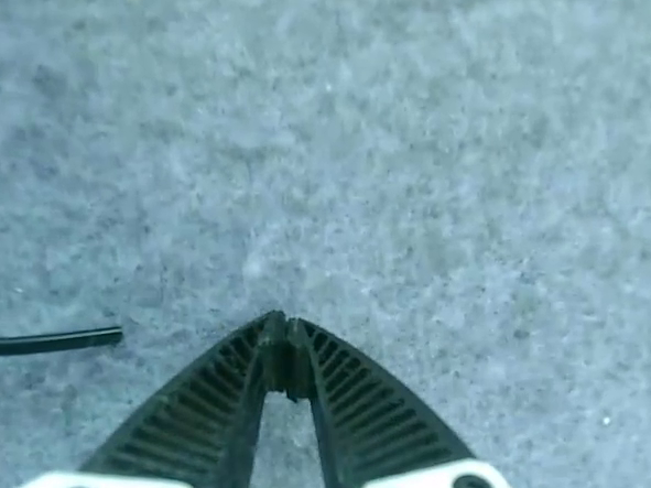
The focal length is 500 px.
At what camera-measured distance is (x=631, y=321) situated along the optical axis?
134 millimetres

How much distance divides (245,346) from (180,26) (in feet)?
0.293

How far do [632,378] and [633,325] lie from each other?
0.55 inches

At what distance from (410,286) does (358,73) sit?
0.060 m

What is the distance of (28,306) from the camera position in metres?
0.129

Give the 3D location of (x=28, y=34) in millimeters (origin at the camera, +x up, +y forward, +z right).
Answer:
(57, 135, -81)

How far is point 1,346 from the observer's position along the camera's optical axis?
0.128m

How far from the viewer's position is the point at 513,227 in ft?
0.443

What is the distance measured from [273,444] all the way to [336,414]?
4.4cm

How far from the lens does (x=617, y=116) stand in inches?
5.45

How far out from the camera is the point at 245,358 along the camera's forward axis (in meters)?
0.108

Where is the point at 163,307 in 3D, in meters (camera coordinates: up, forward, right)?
(-0.017, 0.130, -0.042)

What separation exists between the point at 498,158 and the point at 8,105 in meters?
0.133

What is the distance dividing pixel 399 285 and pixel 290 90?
0.061 metres

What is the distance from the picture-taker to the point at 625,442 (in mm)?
132

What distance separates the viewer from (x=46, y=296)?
0.424 feet

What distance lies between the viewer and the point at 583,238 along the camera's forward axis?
135 millimetres

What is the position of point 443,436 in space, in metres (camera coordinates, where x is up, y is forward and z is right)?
(-0.033, 0.086, 0.020)
